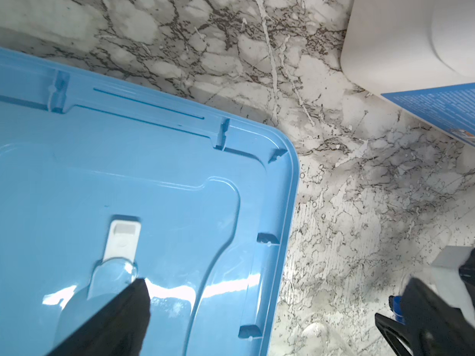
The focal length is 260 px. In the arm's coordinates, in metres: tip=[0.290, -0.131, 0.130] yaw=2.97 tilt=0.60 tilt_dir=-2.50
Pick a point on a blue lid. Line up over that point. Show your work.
Blue lid: at (39, 149)
Spot straight below the gripper: (206, 211)
Error right in the image ≈ -0.100 m
Error up in the image ≈ 0.048 m
Image right, in the arm's axes = (cos(yaw), sin(yaw)) = (cos(2.97), sin(2.97)) = (-0.985, 0.171)
Image up, in the arm's axes = (-sin(yaw), cos(yaw)) = (-0.171, -0.985)
Move = error right * image right + error up * image up = -0.100 * (-0.985, 0.171) + 0.048 * (-0.171, -0.985) = (0.090, -0.064) m
Goal = tip + move = (0.290, -0.131) + (0.090, -0.064) = (0.380, -0.195) m
Length of the move = sqrt(0.090^2 + (-0.064)^2) = 0.110 m
Lined up to begin with (within 0.02 m)? 0.110 >= 0.02, so no
